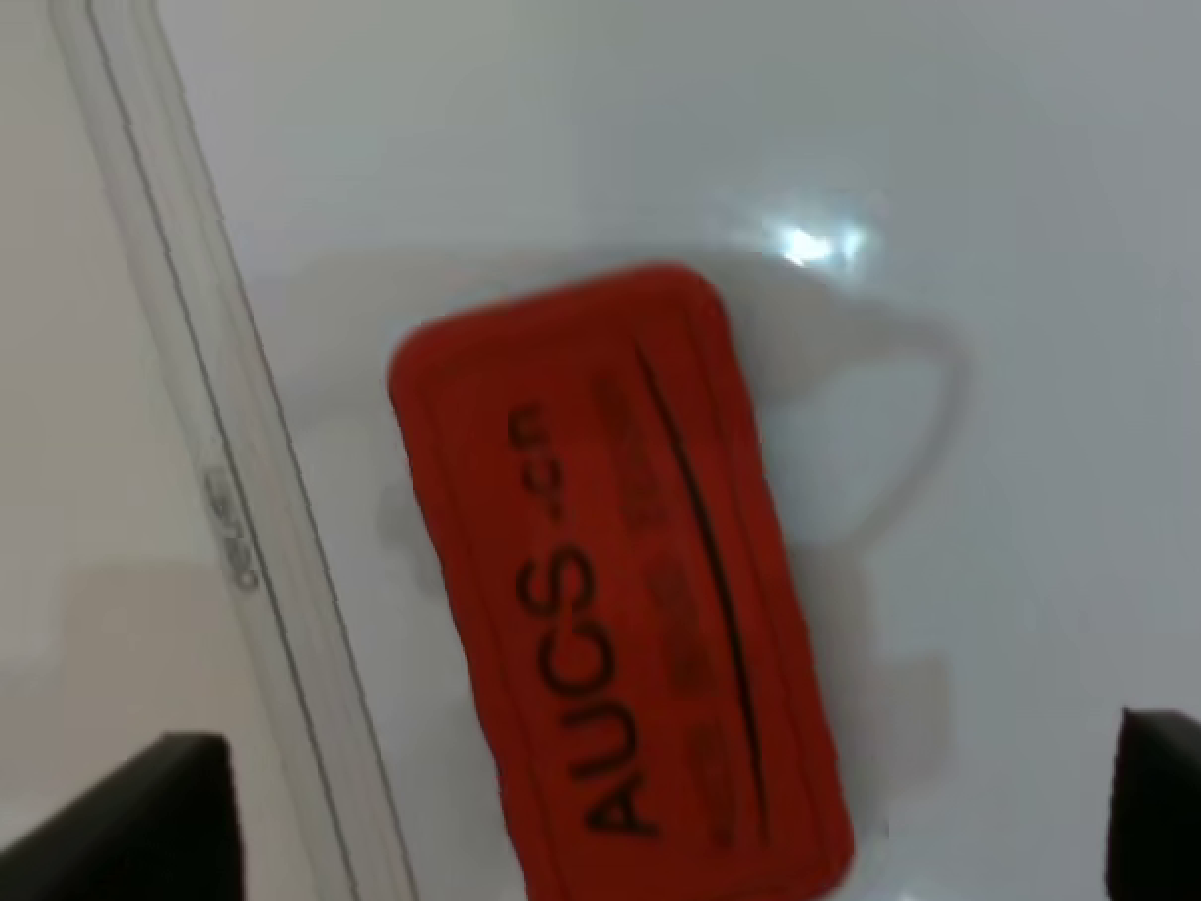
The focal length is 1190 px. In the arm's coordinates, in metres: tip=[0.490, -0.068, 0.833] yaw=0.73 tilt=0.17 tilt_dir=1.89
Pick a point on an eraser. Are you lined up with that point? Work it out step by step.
Eraser: pixel (618, 616)
Spot straight below the gripper: (626, 558)
Offset right in the image ≈ -0.001 m
Offset up in the image ≈ -0.010 m
Image right, in the arm's axes = (cos(yaw), sin(yaw)) = (cos(0.73), sin(0.73)) = (0.745, 0.667)
Image up, in the arm's axes = (-sin(yaw), cos(yaw)) = (-0.667, 0.745)
Move = offset right · image right + offset up · image up = -0.001 · (0.745, 0.667) + (-0.010) · (-0.667, 0.745) = (0.006, -0.008) m
New position = tip + move = (0.490, -0.068) + (0.006, -0.008) = (0.496, -0.076) m
Distance to move = √(0.006² + (-0.008)²) = 0.010 m
Lined up (within 0.02 m)? 0.010 < 0.02, so yes
